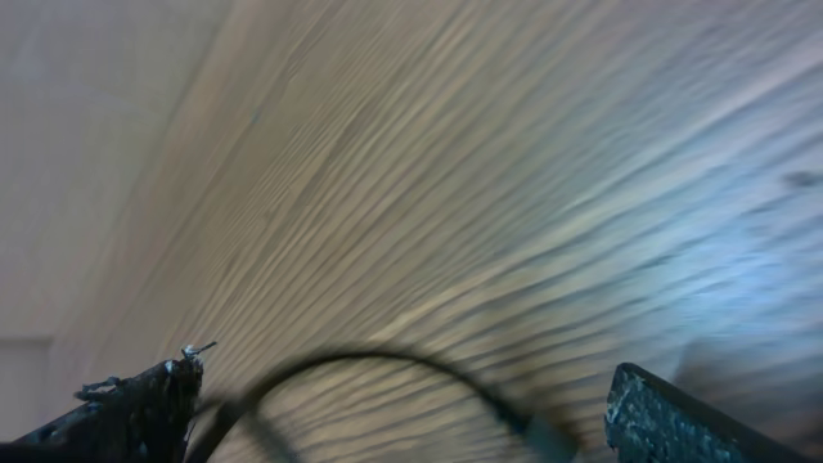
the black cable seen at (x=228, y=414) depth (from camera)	30.8 cm.
